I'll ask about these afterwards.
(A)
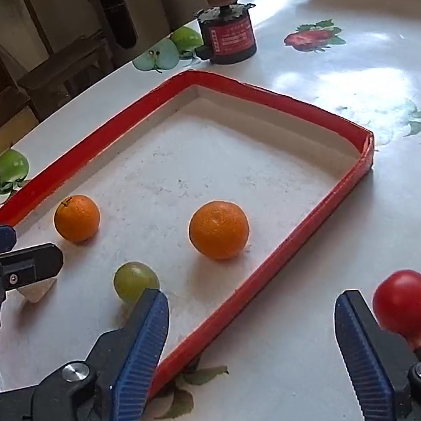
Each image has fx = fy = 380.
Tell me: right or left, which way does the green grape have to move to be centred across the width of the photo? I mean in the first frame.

right

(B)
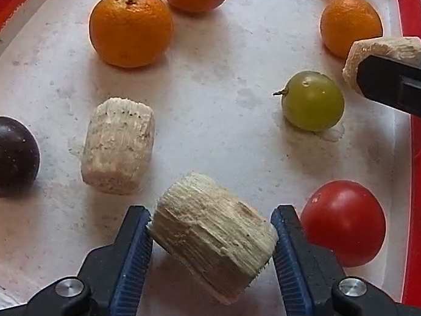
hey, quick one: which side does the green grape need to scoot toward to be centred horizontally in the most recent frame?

left

